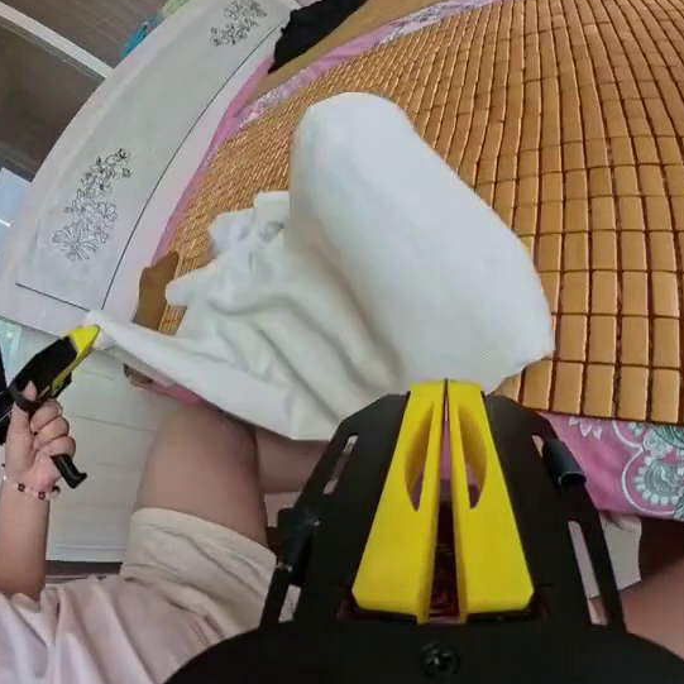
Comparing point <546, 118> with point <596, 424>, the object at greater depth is point <546, 118>.
